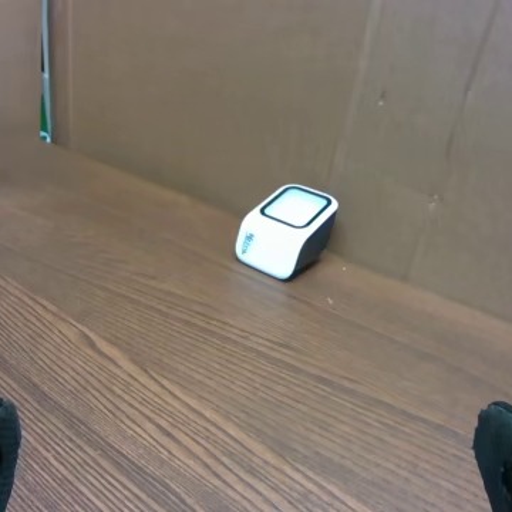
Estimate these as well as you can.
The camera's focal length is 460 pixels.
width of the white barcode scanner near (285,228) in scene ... 10.9 cm
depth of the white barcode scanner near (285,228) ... 56.8 cm
